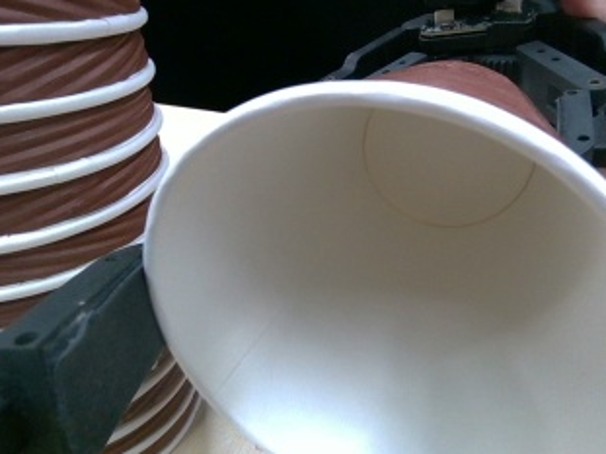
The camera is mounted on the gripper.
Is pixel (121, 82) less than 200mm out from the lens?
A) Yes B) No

A)

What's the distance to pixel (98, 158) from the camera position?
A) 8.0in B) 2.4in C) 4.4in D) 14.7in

C)

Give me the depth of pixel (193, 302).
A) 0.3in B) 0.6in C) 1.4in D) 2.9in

D)

